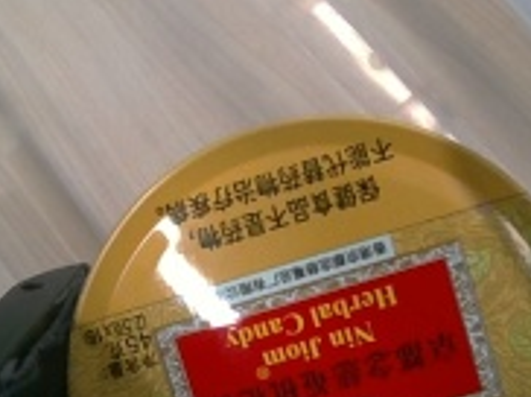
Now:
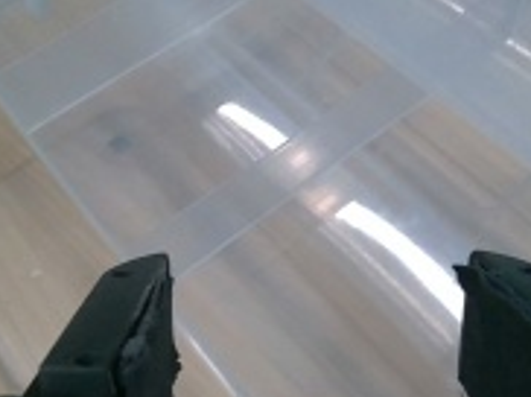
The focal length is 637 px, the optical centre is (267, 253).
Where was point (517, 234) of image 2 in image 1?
out of view
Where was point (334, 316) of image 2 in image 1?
out of view
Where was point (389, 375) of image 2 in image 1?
out of view
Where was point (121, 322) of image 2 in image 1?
on the gripper
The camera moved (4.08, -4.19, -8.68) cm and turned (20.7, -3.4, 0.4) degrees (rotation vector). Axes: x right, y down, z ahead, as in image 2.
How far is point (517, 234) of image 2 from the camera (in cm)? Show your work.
In image 1: out of view, so can't triangulate
Depth ~ 31.3 cm
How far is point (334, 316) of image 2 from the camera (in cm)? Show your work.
In image 1: out of view, so can't triangulate
Depth ~ 30.8 cm
